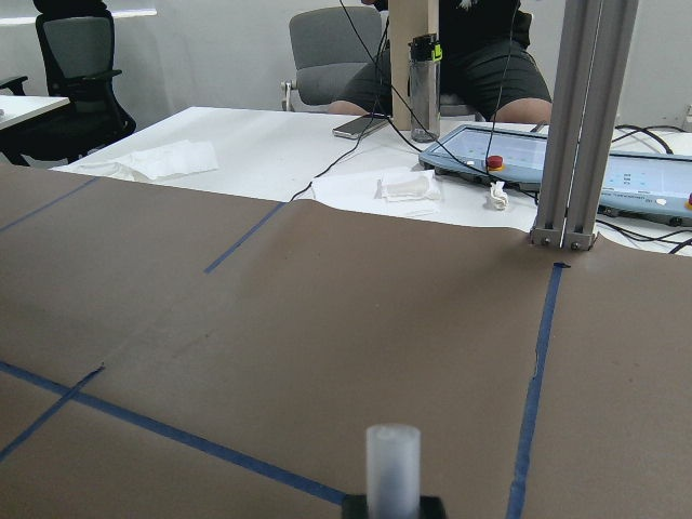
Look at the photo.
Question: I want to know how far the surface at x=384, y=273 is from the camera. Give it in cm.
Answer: Approximately 58.7 cm

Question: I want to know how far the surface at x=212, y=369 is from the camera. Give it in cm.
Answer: Approximately 48.2 cm

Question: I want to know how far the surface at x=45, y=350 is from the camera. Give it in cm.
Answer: Approximately 52.7 cm

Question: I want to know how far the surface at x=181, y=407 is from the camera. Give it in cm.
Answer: Approximately 44.6 cm

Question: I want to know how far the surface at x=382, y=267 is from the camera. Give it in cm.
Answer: Approximately 59.8 cm

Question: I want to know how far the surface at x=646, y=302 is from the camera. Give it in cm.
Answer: Approximately 50.4 cm

